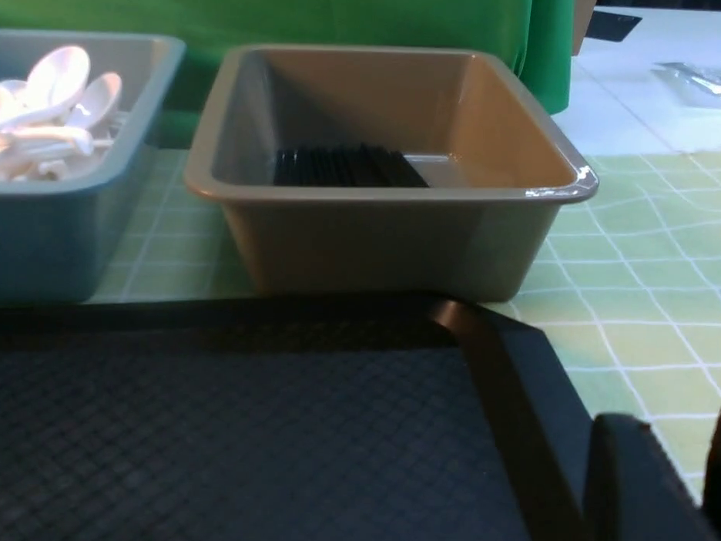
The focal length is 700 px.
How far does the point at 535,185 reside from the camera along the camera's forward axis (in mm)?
422

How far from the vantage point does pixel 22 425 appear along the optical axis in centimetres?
33.6

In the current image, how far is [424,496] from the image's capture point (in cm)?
29.5

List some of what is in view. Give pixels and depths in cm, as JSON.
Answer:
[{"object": "green checked cloth", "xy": [687, 300], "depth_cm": 42.6}]

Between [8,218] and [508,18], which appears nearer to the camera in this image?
[8,218]

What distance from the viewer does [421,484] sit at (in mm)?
300

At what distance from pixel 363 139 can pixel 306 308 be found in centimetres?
23.6

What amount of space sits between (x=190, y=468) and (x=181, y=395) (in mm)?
48

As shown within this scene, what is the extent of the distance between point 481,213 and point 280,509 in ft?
0.58

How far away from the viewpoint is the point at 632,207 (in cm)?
53.7

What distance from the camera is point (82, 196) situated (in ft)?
1.23

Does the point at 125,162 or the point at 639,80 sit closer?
the point at 125,162

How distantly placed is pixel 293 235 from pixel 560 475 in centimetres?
17.9

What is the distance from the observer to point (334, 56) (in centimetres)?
55.9

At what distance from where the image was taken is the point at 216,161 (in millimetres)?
383

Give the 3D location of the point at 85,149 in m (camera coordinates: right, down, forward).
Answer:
(-0.165, -0.073, 0.443)

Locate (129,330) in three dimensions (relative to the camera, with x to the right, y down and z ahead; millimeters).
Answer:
(-125, 33, 394)

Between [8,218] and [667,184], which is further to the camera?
[667,184]
